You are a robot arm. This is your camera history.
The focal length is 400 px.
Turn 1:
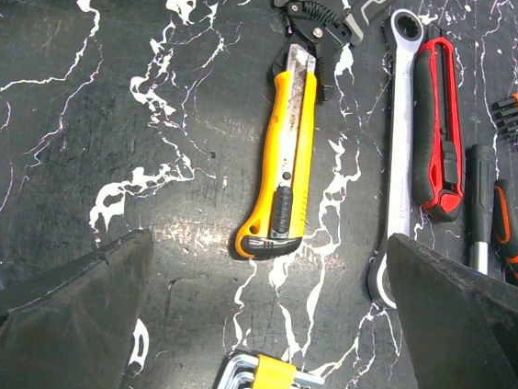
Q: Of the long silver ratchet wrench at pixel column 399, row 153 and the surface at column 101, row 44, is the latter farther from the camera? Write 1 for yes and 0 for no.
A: 0
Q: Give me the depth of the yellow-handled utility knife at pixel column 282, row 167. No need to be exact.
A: 242 mm or so.
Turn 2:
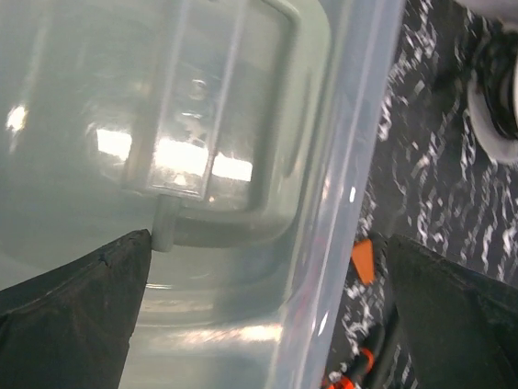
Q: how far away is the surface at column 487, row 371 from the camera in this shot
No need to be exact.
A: It's about 77 mm away.
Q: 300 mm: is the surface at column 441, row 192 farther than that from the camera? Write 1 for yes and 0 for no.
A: 1
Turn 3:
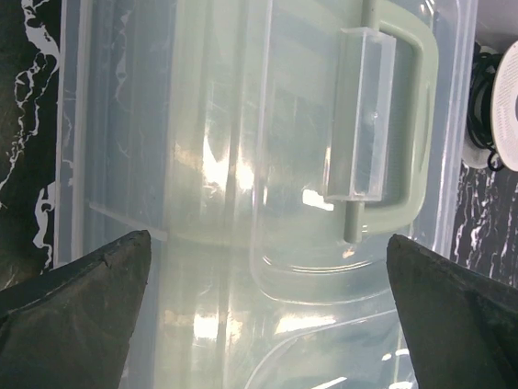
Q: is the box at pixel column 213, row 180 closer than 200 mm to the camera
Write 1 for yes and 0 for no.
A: 1
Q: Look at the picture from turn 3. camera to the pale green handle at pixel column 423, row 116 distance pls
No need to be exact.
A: Roughly 213 mm.
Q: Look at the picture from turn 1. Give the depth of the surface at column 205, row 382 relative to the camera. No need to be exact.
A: 218 mm from the camera.
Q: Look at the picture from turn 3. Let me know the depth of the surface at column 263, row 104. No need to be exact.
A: 165 mm.
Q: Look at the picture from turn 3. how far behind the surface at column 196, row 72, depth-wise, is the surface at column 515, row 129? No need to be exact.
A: Something like 438 mm.
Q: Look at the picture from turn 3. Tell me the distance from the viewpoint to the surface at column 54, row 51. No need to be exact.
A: That's 301 mm.
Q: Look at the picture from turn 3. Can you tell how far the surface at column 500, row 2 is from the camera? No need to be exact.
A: Approximately 508 mm.
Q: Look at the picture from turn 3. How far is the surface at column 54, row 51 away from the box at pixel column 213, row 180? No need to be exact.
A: Roughly 225 mm in a straight line.
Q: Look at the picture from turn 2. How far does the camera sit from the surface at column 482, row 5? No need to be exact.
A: Approximately 509 mm.
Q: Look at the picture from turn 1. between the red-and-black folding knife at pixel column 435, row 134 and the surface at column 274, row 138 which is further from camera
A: The red-and-black folding knife at pixel column 435, row 134 is the farther one.
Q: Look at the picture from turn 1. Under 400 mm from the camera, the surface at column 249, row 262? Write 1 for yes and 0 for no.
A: 1
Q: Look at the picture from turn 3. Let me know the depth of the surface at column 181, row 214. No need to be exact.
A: Approximately 152 mm.
